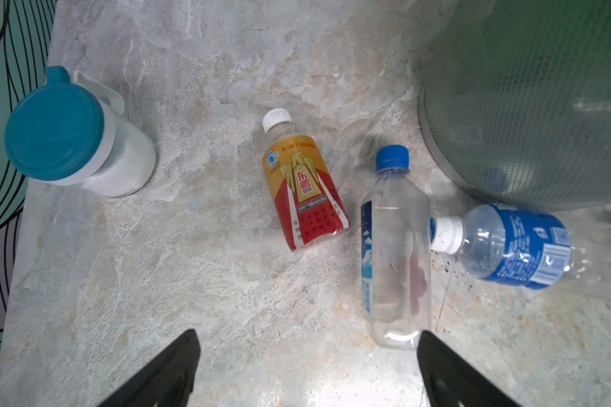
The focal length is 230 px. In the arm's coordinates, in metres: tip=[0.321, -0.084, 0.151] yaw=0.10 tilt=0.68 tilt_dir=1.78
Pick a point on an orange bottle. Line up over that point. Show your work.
Orange bottle: at (304, 190)
Spot straight below the gripper: (317, 293)
Offset right in the picture ≈ -0.007 m
Offset up in the picture ≈ 0.086 m
Picture right, in the arm's axes = (cos(yaw), sin(yaw)) = (cos(0.10), sin(0.10)) = (0.995, 0.100)
Picture up, in the arm's axes = (-sin(yaw), cos(yaw)) = (-0.100, 0.995)
Move = offset right × picture right + offset up × picture up = -0.007 × (0.995, 0.100) + 0.086 × (-0.100, 0.995) = (-0.016, 0.085) m
Goal = tip + move = (0.321, -0.084) + (-0.016, 0.085) = (0.305, 0.001) m
Distance to move = √((-0.016)² + 0.085²) = 0.086 m
Lined up to begin with (within 0.02 m)? 0.086 ≥ 0.02, so no
